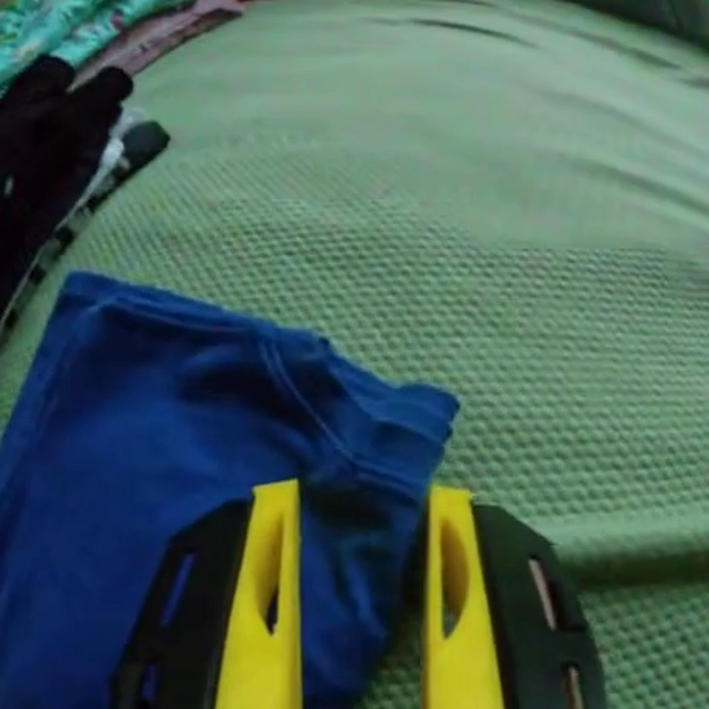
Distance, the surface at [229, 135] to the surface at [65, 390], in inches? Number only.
11.7
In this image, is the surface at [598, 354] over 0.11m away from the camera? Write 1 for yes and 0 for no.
1
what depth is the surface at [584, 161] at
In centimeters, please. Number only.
34.9
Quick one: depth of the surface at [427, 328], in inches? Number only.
9.9
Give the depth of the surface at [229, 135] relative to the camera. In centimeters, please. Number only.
41.0
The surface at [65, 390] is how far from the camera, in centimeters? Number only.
23.2
